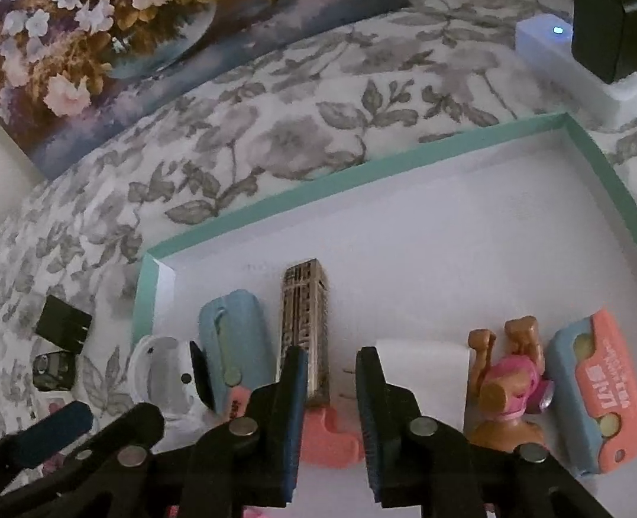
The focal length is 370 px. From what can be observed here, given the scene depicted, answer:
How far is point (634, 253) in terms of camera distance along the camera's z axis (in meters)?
0.14

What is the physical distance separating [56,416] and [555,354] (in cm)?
24.1

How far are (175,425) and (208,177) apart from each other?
0.655 feet

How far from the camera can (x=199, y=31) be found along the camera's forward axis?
335mm

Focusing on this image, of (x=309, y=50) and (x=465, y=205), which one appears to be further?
(x=309, y=50)

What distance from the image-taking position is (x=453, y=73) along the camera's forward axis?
247 mm

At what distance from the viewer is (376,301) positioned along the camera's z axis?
0.19 meters

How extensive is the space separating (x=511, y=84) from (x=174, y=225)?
28.5 cm

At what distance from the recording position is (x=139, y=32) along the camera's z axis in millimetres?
323

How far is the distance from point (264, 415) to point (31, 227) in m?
0.56

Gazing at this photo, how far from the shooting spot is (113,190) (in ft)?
1.15

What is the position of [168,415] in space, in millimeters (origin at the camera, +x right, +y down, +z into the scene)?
(-78, 81, 166)

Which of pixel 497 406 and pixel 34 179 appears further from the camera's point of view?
pixel 34 179

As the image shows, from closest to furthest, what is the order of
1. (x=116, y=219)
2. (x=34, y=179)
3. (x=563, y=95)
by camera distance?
(x=563, y=95)
(x=116, y=219)
(x=34, y=179)

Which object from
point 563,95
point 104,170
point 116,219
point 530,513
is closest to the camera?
point 530,513

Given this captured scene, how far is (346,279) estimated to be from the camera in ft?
0.65

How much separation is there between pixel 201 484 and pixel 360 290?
14.4 centimetres

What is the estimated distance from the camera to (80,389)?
243 millimetres

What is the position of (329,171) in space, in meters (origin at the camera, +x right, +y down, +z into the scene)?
(0.007, -0.059, 0.243)

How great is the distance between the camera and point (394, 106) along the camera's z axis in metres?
0.25

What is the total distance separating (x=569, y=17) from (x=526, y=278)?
0.30 metres

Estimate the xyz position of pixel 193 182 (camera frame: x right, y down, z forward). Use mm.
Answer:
(-107, -66, 296)

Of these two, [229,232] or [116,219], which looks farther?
[116,219]
